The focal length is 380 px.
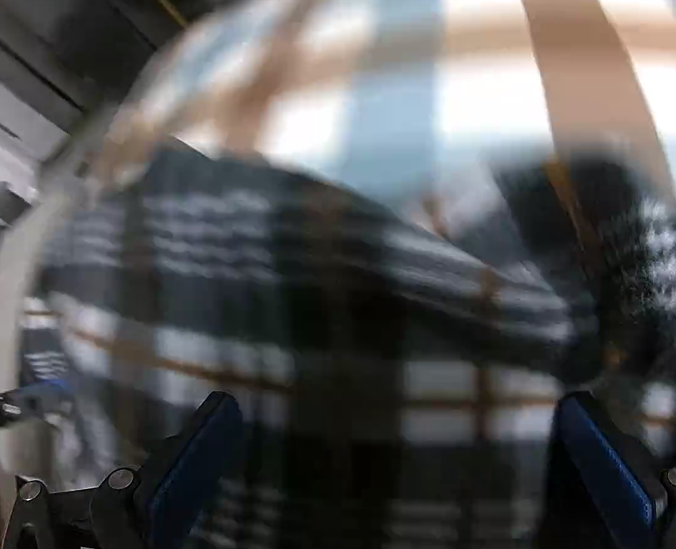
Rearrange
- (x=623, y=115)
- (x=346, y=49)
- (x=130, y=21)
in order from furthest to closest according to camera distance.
(x=130, y=21), (x=346, y=49), (x=623, y=115)

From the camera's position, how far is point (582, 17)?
0.558ft

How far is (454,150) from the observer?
18.2 centimetres

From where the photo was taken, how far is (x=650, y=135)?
0.13 metres

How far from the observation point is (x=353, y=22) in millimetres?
267

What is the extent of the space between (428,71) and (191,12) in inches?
64.60

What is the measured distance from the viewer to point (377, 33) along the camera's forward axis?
0.817 feet

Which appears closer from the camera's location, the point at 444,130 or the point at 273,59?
the point at 444,130

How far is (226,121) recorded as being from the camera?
11.55 inches

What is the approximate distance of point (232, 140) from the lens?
277mm

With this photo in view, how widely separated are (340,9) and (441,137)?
0.652 ft

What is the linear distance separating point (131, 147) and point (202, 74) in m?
0.11

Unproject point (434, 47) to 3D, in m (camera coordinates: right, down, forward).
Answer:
(0.059, -0.153, 0.218)

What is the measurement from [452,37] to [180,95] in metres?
0.29

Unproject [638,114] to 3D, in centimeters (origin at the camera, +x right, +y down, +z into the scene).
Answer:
(15.1, -8.6, 13.9)

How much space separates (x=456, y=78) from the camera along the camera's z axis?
200 millimetres

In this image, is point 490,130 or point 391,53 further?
point 391,53

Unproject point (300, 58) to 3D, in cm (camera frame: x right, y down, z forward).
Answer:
(-3.7, -17.6, 27.9)

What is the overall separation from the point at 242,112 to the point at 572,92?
0.24 meters

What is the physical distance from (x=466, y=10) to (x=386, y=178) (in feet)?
0.51

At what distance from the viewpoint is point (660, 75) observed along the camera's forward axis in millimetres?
136

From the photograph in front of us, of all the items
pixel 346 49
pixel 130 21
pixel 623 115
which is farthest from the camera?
pixel 130 21

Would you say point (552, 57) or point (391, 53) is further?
point (391, 53)
